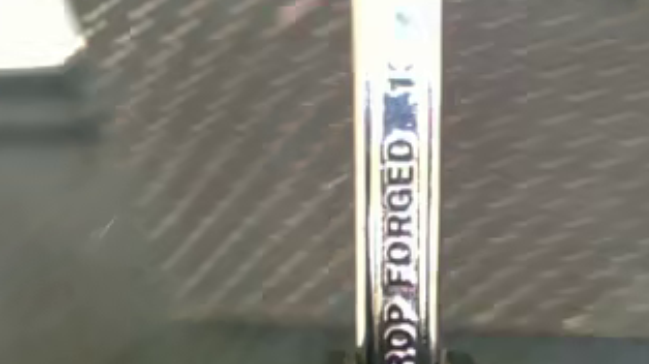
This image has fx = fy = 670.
The surface at [269, 52] and the surface at [621, 342] sit about 10.4 inches from each other.
The depth at the surface at [621, 342] is 15.3 inches.
Comparing the surface at [488, 86] and the surface at [300, 162], the more distant object is the surface at [300, 162].
The 3D distance between the surface at [492, 163] and the surface at [636, 191] comes to 2.8 inches.
The camera is separated from the surface at [636, 191] by 12.7 inches.
The surface at [269, 52] sits 12.7 inches from the camera.
As far as I can tell, the surface at [492, 163] is 13.1 inches from the camera.
Going straight from the surface at [557, 141] to the surface at [488, 86] covers 1.8 inches.
